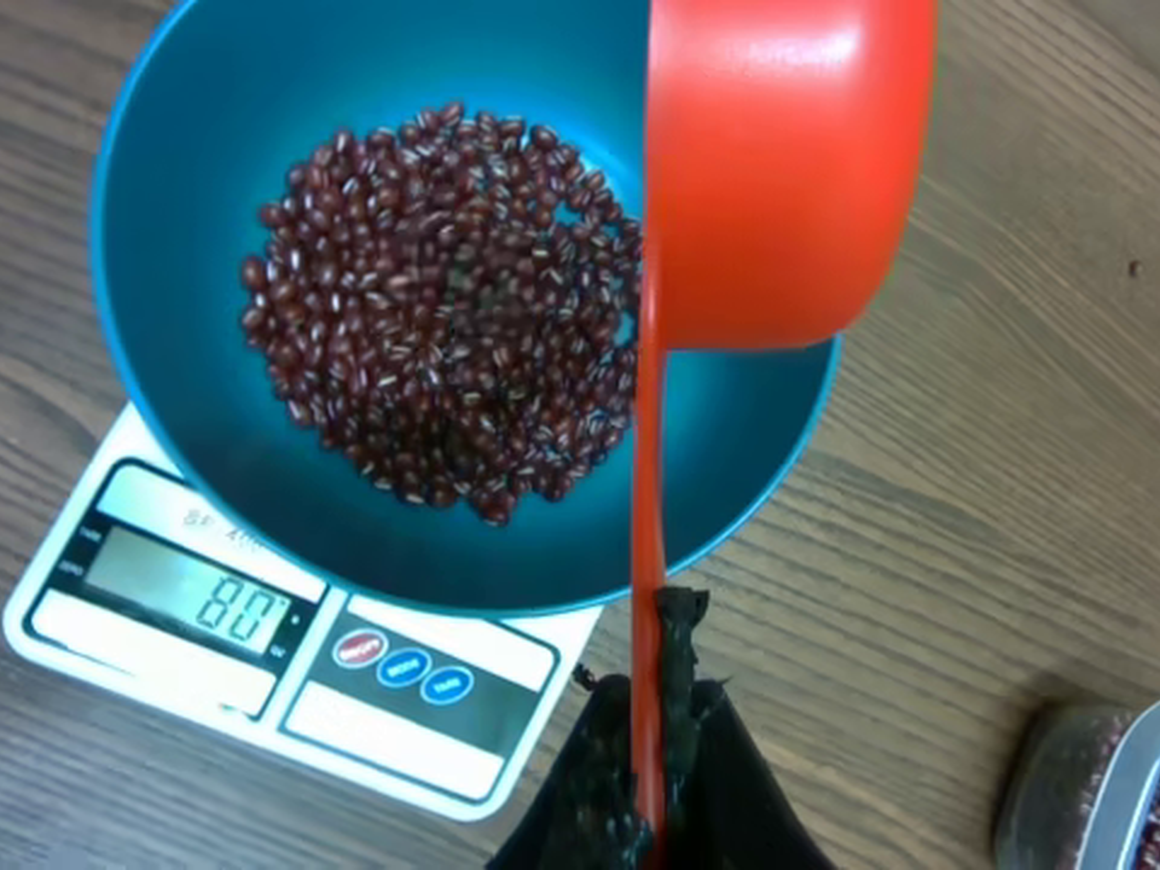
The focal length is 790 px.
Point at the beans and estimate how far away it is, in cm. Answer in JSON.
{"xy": [448, 305], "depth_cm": 22.4}
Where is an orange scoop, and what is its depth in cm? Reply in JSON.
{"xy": [786, 167], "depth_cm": 9.1}
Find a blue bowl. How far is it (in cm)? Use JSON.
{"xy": [155, 288], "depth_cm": 17.0}
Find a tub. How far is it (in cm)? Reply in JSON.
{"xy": [1074, 750], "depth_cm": 29.3}
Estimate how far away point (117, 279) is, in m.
0.158
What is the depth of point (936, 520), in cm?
32.7
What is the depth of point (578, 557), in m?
0.205
